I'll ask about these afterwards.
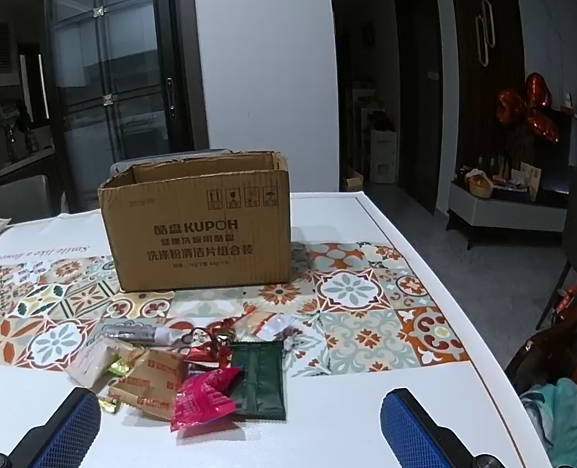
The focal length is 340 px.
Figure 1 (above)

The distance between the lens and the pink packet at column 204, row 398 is 9 inches.
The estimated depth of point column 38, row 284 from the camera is 18 inches.
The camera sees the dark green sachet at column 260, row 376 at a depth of 11 inches.
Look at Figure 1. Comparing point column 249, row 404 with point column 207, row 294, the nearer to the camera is point column 249, row 404.
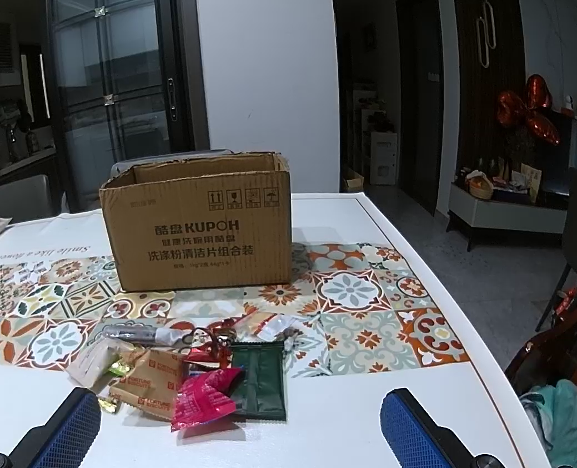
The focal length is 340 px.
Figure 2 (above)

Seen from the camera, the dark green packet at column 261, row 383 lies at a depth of 11 inches.
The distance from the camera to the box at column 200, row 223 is 16 inches.
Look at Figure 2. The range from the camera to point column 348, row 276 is 18 inches.
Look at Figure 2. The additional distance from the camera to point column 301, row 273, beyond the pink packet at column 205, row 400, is 10 inches.
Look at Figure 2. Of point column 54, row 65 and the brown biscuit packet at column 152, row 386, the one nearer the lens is the brown biscuit packet at column 152, row 386.
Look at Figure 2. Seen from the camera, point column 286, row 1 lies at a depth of 50 inches.
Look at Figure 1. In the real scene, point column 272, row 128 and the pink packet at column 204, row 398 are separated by 56 inches, point to point.
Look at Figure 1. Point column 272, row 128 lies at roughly 60 inches from the camera.
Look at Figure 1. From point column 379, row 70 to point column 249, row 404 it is 161 inches.
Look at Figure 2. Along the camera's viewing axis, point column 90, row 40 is 53 inches out.
